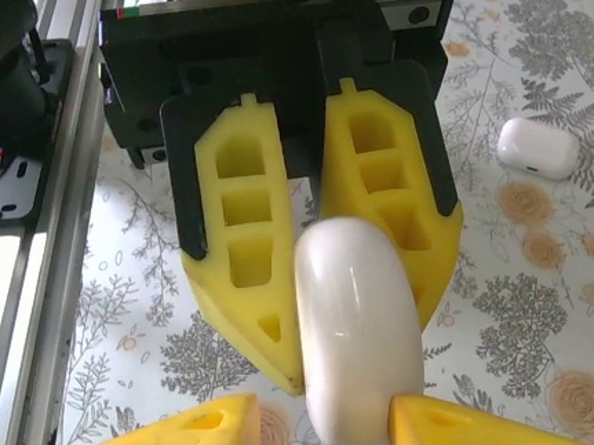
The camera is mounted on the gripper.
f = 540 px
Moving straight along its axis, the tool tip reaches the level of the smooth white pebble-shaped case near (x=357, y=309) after 0.007 metres.
